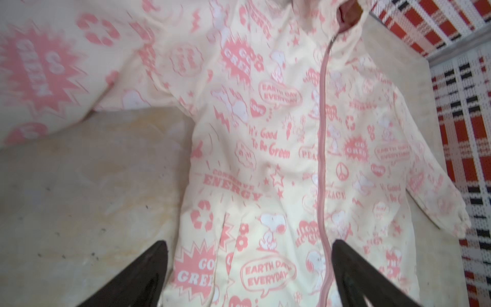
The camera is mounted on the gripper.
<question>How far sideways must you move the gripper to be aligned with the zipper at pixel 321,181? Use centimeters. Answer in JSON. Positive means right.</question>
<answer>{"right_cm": 11.7}</answer>
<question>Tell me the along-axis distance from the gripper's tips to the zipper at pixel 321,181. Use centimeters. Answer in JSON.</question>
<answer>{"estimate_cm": 16.3}</answer>
